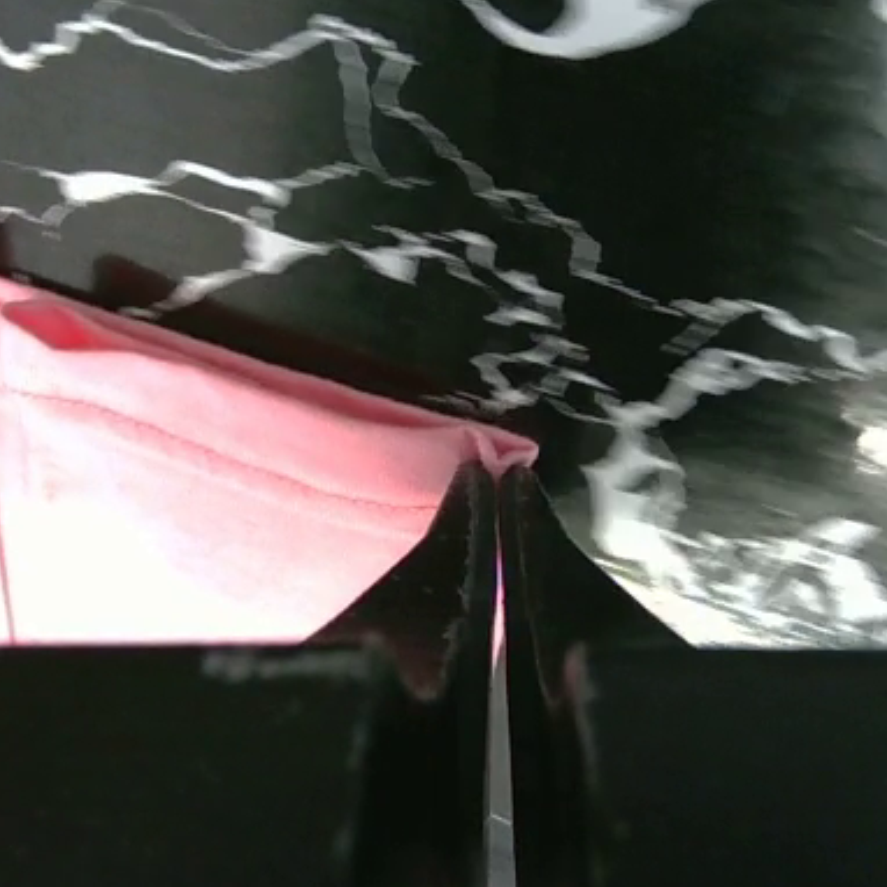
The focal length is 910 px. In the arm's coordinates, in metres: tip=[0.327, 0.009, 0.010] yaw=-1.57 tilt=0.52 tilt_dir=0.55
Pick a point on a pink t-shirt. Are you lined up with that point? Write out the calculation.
Pink t-shirt: pixel (177, 502)
Going straight down, the gripper lands at: (505, 482)
Error right in the image ≈ -0.061 m
Error up in the image ≈ -0.010 m
Image right, in the arm's axes = (cos(yaw), sin(yaw)) = (cos(-1.57), sin(-1.57)) = (0.001, -1.000)
Image up, in the arm's axes = (-sin(yaw), cos(yaw)) = (1.000, 0.001)
Move = error right · image right + error up · image up = -0.061 · (0.001, -1.000) + (-0.010) · (1.000, 0.001) = (-0.010, 0.061) m
New position = tip + move = (0.327, 0.009) + (-0.010, 0.061) = (0.317, 0.070) m
Distance to move = √((-0.010)² + 0.061²) = 0.062 m
Lined up (within 0.02 m)? 0.062 ≥ 0.02, so no
